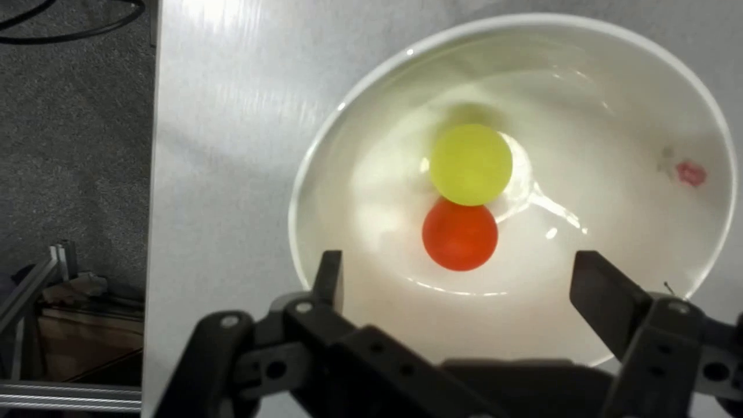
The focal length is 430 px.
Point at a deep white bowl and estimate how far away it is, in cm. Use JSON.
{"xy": [360, 314], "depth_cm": 21.1}
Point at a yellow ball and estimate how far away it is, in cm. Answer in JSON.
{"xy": [470, 164], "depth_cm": 18.5}
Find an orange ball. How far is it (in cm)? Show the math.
Position in the image: (460, 237)
Opposite edges: (422, 230), (497, 243)
Size in the image = sqrt((497 - 422)^2 + (243 - 230)^2) = 76 px
True size: about 3.8 cm
Distance from the camera = focal length * true size / size in the image = 430 * 3.8 / 76 = 21.5 cm
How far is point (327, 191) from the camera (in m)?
0.19
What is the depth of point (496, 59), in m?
0.17
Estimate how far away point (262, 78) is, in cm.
21.9
